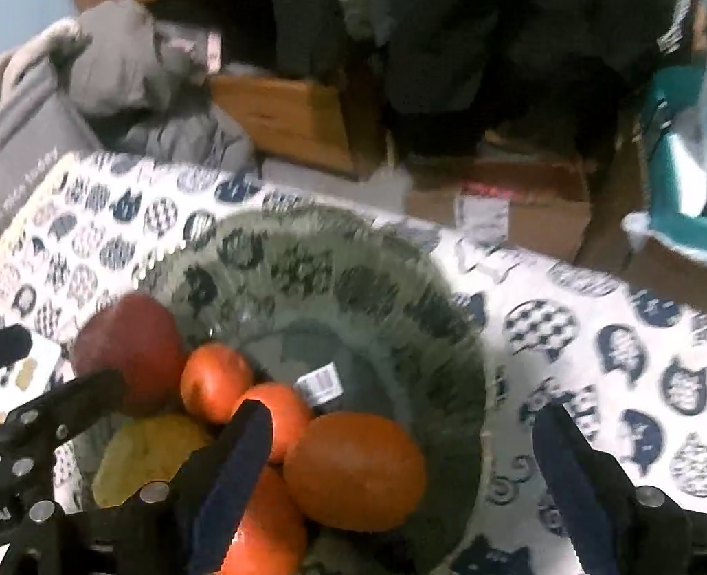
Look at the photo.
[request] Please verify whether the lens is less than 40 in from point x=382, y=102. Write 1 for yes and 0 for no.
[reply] 1
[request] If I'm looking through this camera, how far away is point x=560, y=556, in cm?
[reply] 15.1 cm
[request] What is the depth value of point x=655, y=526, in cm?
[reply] 5.4 cm
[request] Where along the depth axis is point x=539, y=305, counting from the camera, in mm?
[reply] 221 mm
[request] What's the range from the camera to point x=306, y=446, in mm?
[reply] 169 mm
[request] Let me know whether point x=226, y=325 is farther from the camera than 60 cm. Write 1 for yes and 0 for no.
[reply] 0
